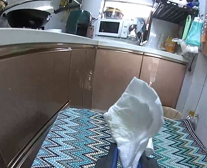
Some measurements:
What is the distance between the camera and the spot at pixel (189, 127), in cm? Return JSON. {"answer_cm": 51.0}
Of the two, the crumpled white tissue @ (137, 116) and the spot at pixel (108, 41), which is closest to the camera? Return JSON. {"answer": "crumpled white tissue @ (137, 116)"}
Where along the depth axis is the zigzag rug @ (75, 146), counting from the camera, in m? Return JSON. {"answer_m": 0.384}
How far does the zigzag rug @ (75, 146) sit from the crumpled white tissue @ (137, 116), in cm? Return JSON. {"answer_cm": 33.9}
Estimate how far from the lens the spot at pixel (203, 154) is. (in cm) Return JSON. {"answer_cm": 34.6}
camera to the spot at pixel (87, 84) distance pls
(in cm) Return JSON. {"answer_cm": 121.8}
